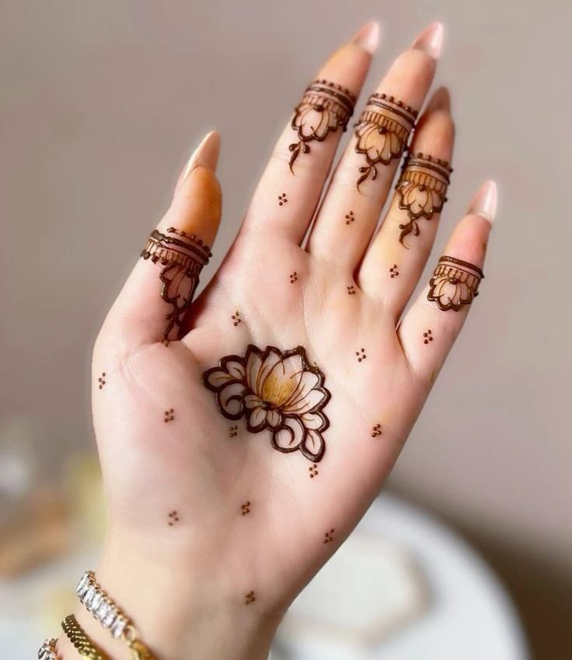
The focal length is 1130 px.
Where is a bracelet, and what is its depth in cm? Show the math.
Location: (110, 616)
Edges: (80, 580), (148, 659)
Apparent size = √((148 − 80)² + (659 − 580)²) = 104 px
Physical size ≈ 3.3 cm
Depth = focal length × physical size / apparent size = 1130 × 3.3 / 104 = 35.9 cm
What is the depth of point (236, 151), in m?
0.513
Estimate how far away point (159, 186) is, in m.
0.519
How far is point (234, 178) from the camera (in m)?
0.518
